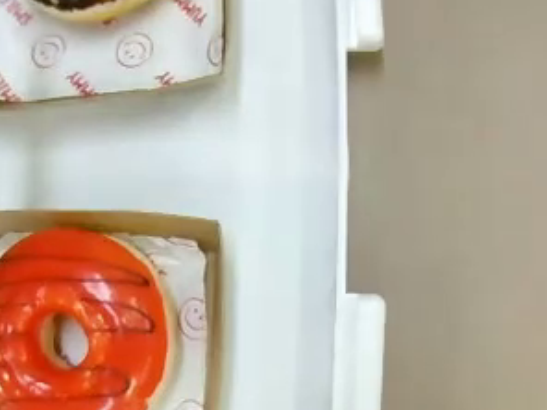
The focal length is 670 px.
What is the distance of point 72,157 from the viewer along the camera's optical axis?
11.89 inches

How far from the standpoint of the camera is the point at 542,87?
11.16 inches

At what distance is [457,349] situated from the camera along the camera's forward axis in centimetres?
27.2

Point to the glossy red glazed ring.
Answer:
(69, 337)

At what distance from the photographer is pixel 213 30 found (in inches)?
11.62

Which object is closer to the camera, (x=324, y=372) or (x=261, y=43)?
(x=324, y=372)

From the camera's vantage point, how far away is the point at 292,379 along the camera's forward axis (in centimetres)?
27.0

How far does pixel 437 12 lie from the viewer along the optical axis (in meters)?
0.294

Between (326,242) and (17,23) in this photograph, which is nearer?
(326,242)

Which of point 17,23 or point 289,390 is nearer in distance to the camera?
point 289,390

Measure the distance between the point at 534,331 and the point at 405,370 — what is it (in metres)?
0.059

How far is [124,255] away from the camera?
0.260m

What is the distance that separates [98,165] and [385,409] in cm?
16.7

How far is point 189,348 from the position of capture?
27.6cm

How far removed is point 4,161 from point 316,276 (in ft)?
0.523

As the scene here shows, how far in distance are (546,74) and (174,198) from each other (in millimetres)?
177

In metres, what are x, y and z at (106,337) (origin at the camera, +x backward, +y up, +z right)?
(-0.251, -0.051, -0.065)

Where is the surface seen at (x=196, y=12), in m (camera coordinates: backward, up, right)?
(-0.299, 0.089, -0.033)
